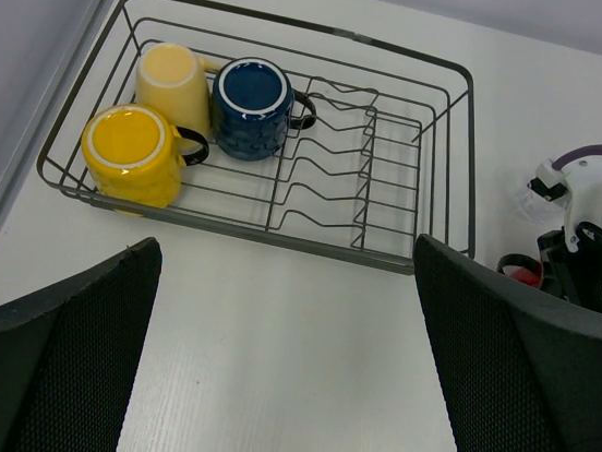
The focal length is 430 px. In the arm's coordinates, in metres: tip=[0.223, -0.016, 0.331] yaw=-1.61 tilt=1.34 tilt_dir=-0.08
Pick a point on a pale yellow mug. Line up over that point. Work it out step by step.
Pale yellow mug: at (173, 81)
Spot straight below the gripper: (240, 348)
Offset right in the image ≈ -0.080 m
Offset up in the image ≈ 0.227 m
Image right, in the arm's axes = (cos(yaw), sin(yaw)) = (cos(-1.61), sin(-1.61)) = (-0.039, -0.999)
Image up, in the arm's axes = (-sin(yaw), cos(yaw)) = (0.999, -0.039)
Move = offset right × image right + offset up × image up = -0.080 × (-0.039, -0.999) + 0.227 × (0.999, -0.039) = (0.230, 0.071) m
Target = tip + move = (0.223, -0.016) + (0.230, 0.071) = (0.453, 0.055) m
Distance to move = √(0.230² + 0.071²) = 0.241 m
Lined up before moving (within 0.02 m)? 0.241 ≥ 0.02, so no
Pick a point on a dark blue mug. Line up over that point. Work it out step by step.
Dark blue mug: at (253, 106)
Spot straight below the gripper: (240, 348)
Offset right in the image ≈ -0.002 m
Offset up in the image ≈ 0.219 m
Image right, in the arm's axes = (cos(yaw), sin(yaw)) = (cos(-1.61), sin(-1.61)) = (-0.039, -0.999)
Image up, in the arm's axes = (-sin(yaw), cos(yaw)) = (0.999, -0.039)
Move = offset right × image right + offset up × image up = -0.002 × (-0.039, -0.999) + 0.219 × (0.999, -0.039) = (0.219, -0.007) m
Target = tip + move = (0.223, -0.016) + (0.219, -0.007) = (0.442, -0.023) m
Distance to move = √(0.219² + (-0.007)²) = 0.219 m
Lined up before moving (within 0.02 m)? 0.219 ≥ 0.02, so no
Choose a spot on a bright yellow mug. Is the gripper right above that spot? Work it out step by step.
Bright yellow mug: at (135, 152)
Spot straight below the gripper: (240, 348)
Offset right in the image ≈ -0.107 m
Offset up in the image ≈ 0.156 m
Image right, in the arm's axes = (cos(yaw), sin(yaw)) = (cos(-1.61), sin(-1.61)) = (-0.039, -0.999)
Image up, in the arm's axes = (-sin(yaw), cos(yaw)) = (0.999, -0.039)
Move = offset right × image right + offset up × image up = -0.107 × (-0.039, -0.999) + 0.156 × (0.999, -0.039) = (0.160, 0.101) m
Target = tip + move = (0.223, -0.016) + (0.160, 0.101) = (0.383, 0.085) m
Distance to move = √(0.160² + 0.101²) = 0.189 m
Lined up (within 0.02 m)? 0.189 ≥ 0.02, so no
